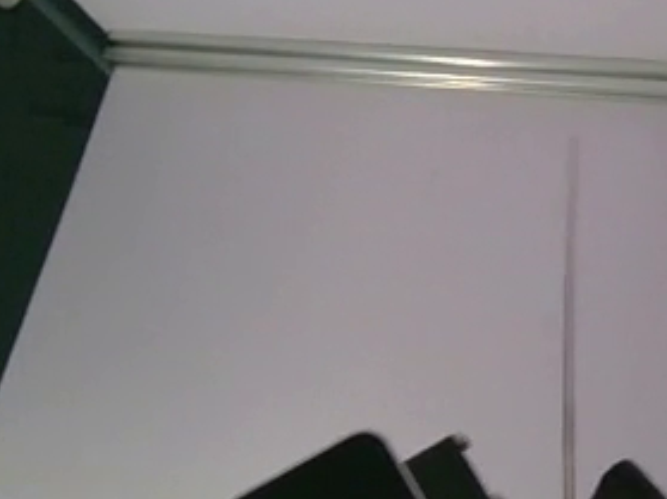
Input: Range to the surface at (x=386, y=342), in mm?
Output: Maybe 898 mm.
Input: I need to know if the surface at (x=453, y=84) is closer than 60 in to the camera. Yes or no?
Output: yes
